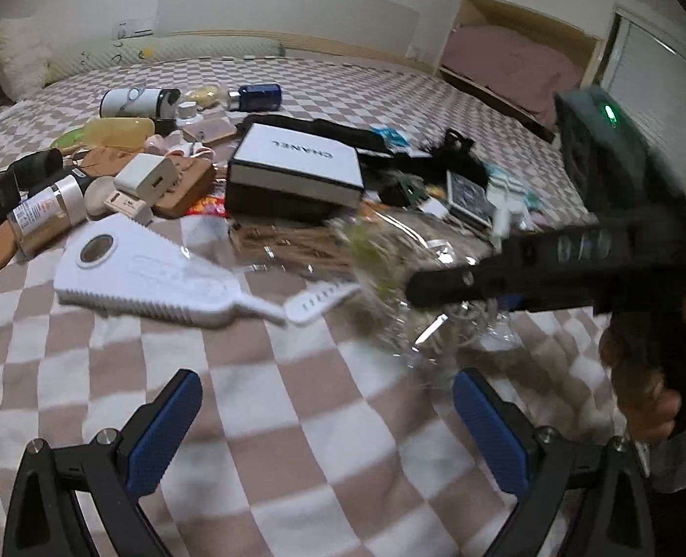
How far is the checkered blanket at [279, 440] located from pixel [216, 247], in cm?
14.9 cm.
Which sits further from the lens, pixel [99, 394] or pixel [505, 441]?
Pixel [99, 394].
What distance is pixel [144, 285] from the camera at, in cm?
16.3 cm.
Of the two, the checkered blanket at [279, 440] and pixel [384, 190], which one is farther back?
Pixel [384, 190].
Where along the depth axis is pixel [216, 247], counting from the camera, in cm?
21.5 cm.
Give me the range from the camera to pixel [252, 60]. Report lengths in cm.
80.3 cm.
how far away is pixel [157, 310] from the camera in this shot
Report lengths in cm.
16.0 cm.
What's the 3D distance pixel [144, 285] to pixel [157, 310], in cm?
2.0 cm.
